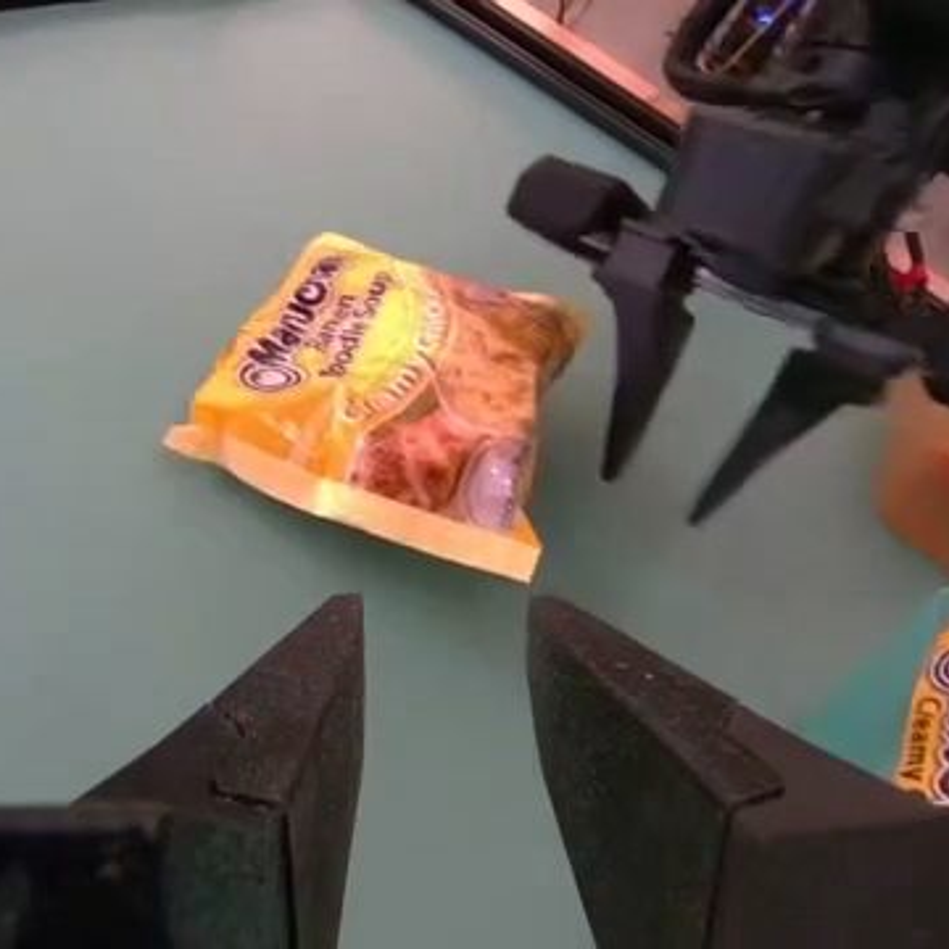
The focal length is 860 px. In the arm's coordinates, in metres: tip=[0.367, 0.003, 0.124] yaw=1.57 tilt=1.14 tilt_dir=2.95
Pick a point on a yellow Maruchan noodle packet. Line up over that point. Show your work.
Yellow Maruchan noodle packet: pixel (367, 404)
Going straight down, the gripper lands at: (202, 920)
Gap right in the picture: about 0.024 m
Gap up in the picture: about 0.145 m
Picture right, in the arm's axes = (cos(yaw), sin(yaw)) = (cos(1.57), sin(1.57)) = (0.001, 1.000)
Picture up, in the arm's axes = (-sin(yaw), cos(yaw)) = (-1.000, 0.001)
Move = gap right * picture right + gap up * picture up = 0.024 * (0.001, 1.000) + 0.145 * (-1.000, 0.001) = (-0.145, 0.024) m
Goal = tip + move = (0.367, 0.003) + (-0.145, 0.024) = (0.222, 0.027) m
Distance to move = sqrt((-0.145)^2 + 0.024^2) = 0.147 m
Lined up to begin with (within 0.02 m)? 0.147 >= 0.02, so no
